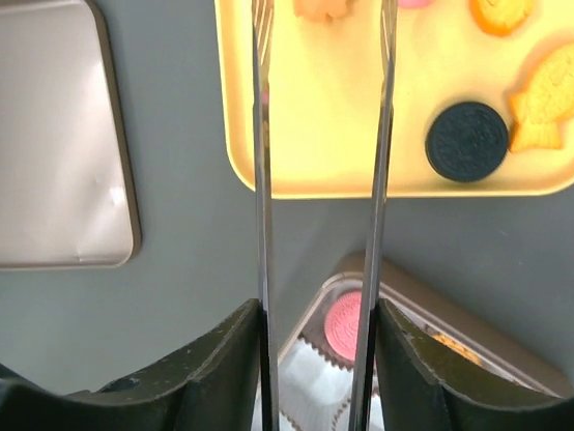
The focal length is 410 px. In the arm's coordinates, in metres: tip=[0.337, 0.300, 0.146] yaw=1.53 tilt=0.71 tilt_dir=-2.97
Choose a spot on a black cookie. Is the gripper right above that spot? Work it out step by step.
Black cookie: pixel (467, 137)
Going straight down, the gripper lands at: (354, 248)
Error right in the image ≈ 0.065 m
Error up in the image ≈ 0.071 m
Image right, in the arm's axes = (cos(yaw), sin(yaw)) = (cos(1.53), sin(1.53)) = (0.041, 0.999)
Image up, in the arm's axes = (-sin(yaw), cos(yaw)) = (-0.999, 0.041)
Move = error right · image right + error up · image up = 0.065 · (0.041, 0.999) + 0.071 · (-0.999, 0.041) = (-0.068, 0.068) m
Goal = tip + move = (0.337, 0.300) + (-0.068, 0.068) = (0.269, 0.368) m
Distance to move = √((-0.068)² + 0.068²) = 0.096 m
Lined up (within 0.02 m)? 0.096 ≥ 0.02, so no
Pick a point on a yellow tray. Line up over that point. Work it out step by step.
Yellow tray: pixel (324, 64)
Going straight down, the gripper lands at: (354, 248)
Error right in the image ≈ -0.021 m
Error up in the image ≈ 0.114 m
Image right, in the arm's axes = (cos(yaw), sin(yaw)) = (cos(1.53), sin(1.53)) = (0.041, 0.999)
Image up, in the arm's axes = (-sin(yaw), cos(yaw)) = (-0.999, 0.041)
Move = error right · image right + error up · image up = -0.021 · (0.041, 0.999) + 0.114 · (-0.999, 0.041) = (-0.115, -0.016) m
Goal = tip + move = (0.337, 0.300) + (-0.115, -0.016) = (0.222, 0.284) m
Distance to move = √((-0.115)² + (-0.016)²) = 0.116 m
Already lined up (within 0.02 m)? 0.116 ≥ 0.02, so no
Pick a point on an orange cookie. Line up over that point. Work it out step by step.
Orange cookie: pixel (497, 18)
Going straight down, the gripper lands at: (354, 248)
Error right in the image ≈ 0.076 m
Error up in the image ≈ 0.131 m
Image right, in the arm's axes = (cos(yaw), sin(yaw)) = (cos(1.53), sin(1.53)) = (0.041, 0.999)
Image up, in the arm's axes = (-sin(yaw), cos(yaw)) = (-0.999, 0.041)
Move = error right · image right + error up · image up = 0.076 · (0.041, 0.999) + 0.131 · (-0.999, 0.041) = (-0.128, 0.081) m
Goal = tip + move = (0.337, 0.300) + (-0.128, 0.081) = (0.209, 0.381) m
Distance to move = √((-0.128)² + 0.081²) = 0.151 m
Already lined up (within 0.02 m)? 0.151 ≥ 0.02, so no
